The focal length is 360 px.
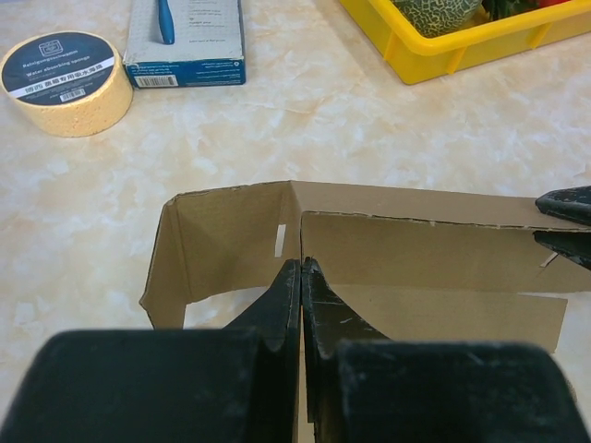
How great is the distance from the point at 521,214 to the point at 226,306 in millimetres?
203

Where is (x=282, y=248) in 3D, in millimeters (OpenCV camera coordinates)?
(-11, 16, 217)

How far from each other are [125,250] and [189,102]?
165mm

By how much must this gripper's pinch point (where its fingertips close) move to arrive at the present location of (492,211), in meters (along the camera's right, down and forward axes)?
(0.093, -0.024, 0.027)

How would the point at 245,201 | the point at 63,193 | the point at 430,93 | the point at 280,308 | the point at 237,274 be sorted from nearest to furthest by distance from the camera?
the point at 280,308, the point at 245,201, the point at 237,274, the point at 63,193, the point at 430,93

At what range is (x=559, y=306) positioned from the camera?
0.882 ft

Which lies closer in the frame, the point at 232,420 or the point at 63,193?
the point at 232,420

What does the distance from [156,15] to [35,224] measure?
0.793 feet

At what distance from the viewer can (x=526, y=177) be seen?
13.75 inches

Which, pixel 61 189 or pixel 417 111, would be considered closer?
pixel 61 189

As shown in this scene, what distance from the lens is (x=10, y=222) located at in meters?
0.29

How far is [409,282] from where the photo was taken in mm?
243

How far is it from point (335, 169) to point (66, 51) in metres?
0.27

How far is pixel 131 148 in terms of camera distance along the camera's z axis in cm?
33.4

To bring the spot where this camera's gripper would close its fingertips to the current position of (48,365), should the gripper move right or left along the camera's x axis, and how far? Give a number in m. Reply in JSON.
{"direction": "left", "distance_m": 0.024}

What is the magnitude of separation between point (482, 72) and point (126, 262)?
0.43 metres

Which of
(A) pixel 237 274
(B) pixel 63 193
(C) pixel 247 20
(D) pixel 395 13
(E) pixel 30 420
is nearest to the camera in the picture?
(E) pixel 30 420

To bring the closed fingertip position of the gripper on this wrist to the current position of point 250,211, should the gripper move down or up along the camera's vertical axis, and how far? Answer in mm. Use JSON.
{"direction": "up", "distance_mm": 25}

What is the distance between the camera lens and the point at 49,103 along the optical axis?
0.30 meters

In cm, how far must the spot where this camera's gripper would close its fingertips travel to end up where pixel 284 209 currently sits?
5.1

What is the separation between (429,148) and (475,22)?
19.3 centimetres

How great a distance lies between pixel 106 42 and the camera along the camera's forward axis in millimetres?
339

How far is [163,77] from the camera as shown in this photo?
35.4 cm

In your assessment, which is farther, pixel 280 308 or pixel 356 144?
pixel 356 144

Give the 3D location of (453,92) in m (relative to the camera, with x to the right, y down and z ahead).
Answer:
(0.170, -0.143, 0.397)

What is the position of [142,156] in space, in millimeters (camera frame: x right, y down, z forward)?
(-145, -60, 330)

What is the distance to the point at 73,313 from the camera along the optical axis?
26.3 cm
